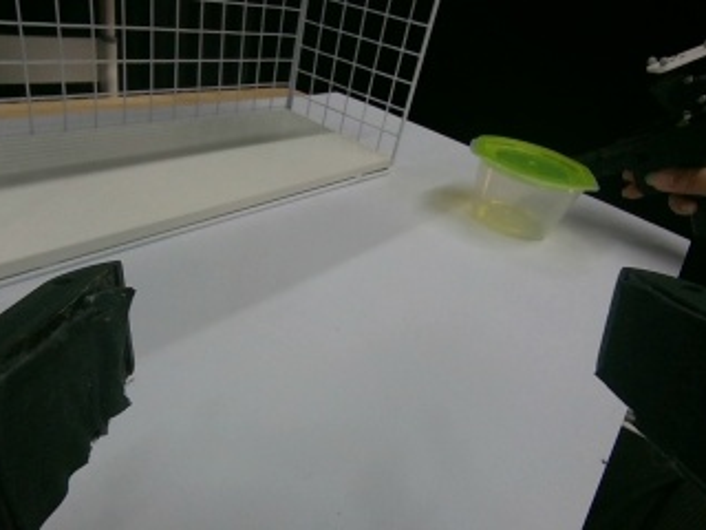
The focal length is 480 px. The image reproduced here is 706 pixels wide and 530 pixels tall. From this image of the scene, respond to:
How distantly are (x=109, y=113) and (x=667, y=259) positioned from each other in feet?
1.800

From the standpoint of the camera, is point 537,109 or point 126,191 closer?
point 126,191

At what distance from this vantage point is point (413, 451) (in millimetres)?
212

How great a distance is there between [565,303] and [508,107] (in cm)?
46.2

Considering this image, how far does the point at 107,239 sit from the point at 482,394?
0.226 meters

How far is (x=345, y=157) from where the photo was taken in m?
0.460

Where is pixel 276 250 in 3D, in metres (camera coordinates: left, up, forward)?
(0.052, 0.010, 0.322)

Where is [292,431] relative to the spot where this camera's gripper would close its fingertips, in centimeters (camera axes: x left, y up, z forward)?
(2.9, -6.5, 9.1)

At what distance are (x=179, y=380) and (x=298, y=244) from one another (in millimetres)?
147

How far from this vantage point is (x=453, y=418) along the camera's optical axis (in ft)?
0.770

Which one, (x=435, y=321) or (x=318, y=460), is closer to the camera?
(x=318, y=460)

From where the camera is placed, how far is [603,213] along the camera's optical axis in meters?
0.543

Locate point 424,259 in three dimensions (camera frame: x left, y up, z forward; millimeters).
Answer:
(-53, 4, 361)

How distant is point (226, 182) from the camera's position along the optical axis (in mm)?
359

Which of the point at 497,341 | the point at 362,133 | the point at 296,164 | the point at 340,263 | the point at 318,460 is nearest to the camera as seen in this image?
the point at 318,460

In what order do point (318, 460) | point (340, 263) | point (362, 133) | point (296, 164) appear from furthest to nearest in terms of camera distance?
point (362, 133) > point (296, 164) > point (340, 263) > point (318, 460)

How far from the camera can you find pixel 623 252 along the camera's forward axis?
459mm

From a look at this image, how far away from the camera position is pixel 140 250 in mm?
284

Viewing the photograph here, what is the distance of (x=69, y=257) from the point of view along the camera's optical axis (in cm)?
25.4

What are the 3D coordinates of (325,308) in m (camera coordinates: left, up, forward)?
(0.017, -0.025, 0.282)

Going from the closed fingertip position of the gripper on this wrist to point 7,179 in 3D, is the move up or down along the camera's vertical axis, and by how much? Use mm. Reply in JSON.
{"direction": "up", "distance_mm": 61}

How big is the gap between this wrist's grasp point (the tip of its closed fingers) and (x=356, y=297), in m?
0.187

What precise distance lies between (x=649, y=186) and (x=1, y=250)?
1.673ft

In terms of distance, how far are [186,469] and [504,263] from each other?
0.288 meters

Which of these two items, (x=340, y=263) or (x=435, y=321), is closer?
(x=435, y=321)

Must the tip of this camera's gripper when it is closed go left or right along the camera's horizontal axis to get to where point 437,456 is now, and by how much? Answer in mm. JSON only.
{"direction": "right", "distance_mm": 35}

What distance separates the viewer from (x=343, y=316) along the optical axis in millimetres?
280
